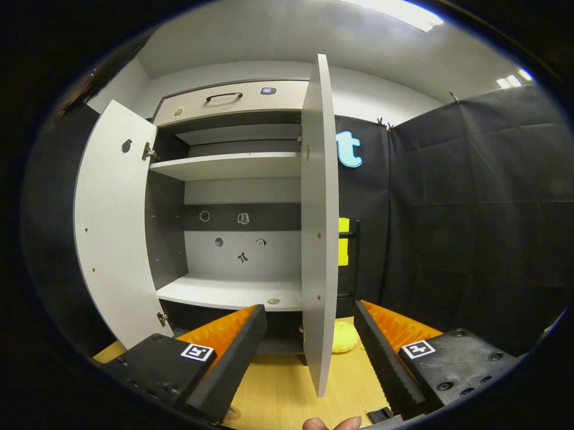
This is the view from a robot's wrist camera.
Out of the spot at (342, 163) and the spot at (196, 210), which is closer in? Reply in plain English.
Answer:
Weighing the spot at (342, 163) against the spot at (196, 210) for camera distance, the nearer is the spot at (196, 210).
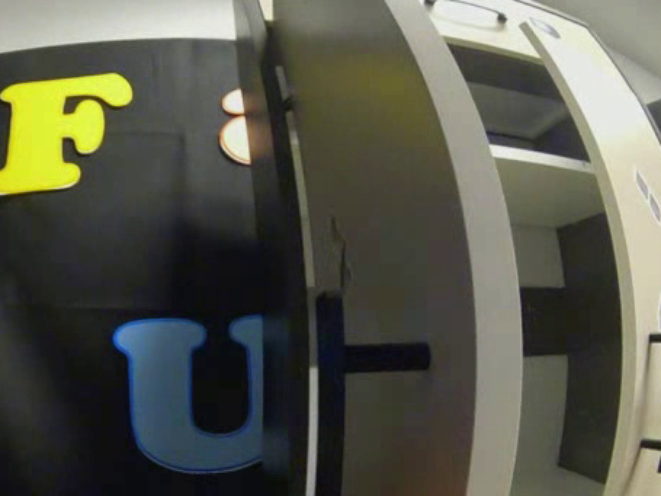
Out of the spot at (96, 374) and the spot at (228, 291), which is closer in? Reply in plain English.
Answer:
Weighing the spot at (96, 374) against the spot at (228, 291) for camera distance, the nearer is the spot at (96, 374).
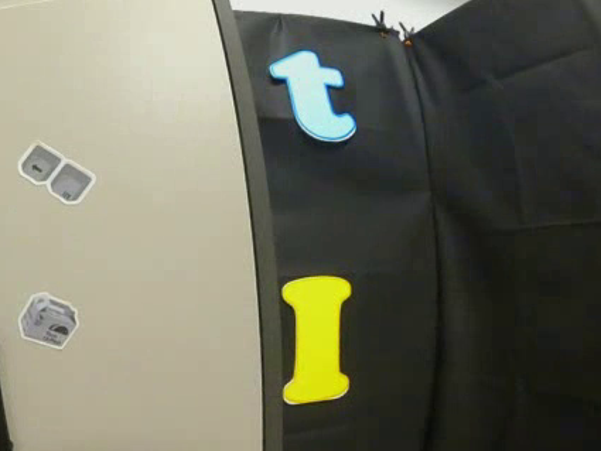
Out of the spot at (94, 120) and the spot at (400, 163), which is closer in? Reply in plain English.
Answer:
Weighing the spot at (94, 120) against the spot at (400, 163) for camera distance, the nearer is the spot at (94, 120).
